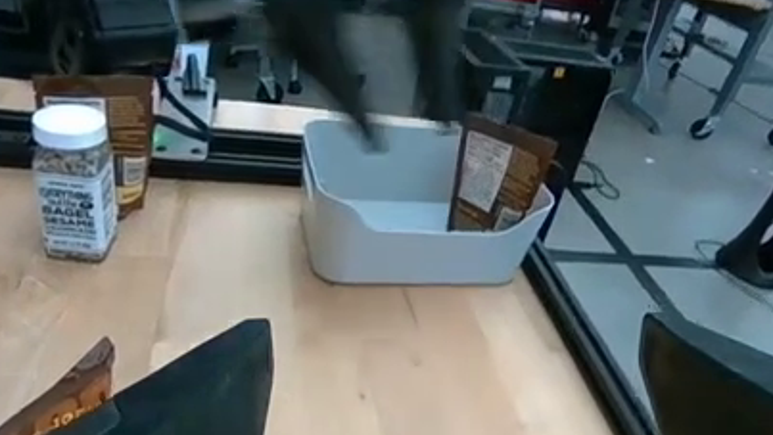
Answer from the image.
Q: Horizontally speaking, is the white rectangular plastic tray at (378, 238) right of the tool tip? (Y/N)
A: N
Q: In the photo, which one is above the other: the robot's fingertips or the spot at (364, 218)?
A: In the photo, the spot at (364, 218) is above the robot's fingertips.
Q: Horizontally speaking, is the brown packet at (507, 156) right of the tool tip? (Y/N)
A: Y
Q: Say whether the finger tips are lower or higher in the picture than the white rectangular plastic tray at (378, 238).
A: In the picture, the finger tips appear lower than the white rectangular plastic tray at (378, 238).
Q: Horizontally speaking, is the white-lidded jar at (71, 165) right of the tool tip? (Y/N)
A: N
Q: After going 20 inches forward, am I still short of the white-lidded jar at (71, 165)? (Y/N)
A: N
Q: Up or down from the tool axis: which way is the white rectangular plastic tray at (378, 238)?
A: Move the gripper down.
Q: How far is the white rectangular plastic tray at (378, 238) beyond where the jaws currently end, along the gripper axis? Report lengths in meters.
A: 0.341 meters or so.
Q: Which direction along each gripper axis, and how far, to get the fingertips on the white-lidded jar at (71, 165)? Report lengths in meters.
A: Move 0.226 meters left, 0.044 meters down and 0.306 meters forward.
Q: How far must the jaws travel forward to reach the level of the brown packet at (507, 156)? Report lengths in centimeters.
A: The brown packet at (507, 156) is 40.2 centimeters ahead.
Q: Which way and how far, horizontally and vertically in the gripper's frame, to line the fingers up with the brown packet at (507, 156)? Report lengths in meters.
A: The in-plane displacement from the gripper axis to the brown packet at (507, 156) amounts to 0.081 meters right and 0.060 meters down.
